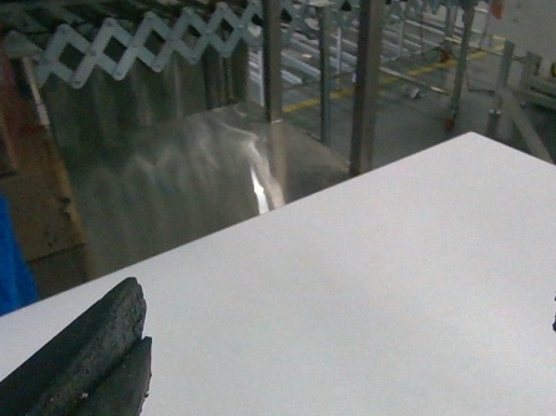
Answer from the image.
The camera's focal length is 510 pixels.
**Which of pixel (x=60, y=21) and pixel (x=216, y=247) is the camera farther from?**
Pixel (x=60, y=21).

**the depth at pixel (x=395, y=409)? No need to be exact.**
400 millimetres.

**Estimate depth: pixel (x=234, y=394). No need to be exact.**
421 millimetres.

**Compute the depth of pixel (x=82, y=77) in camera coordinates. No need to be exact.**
1298 millimetres.

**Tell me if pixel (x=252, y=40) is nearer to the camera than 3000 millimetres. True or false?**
True.

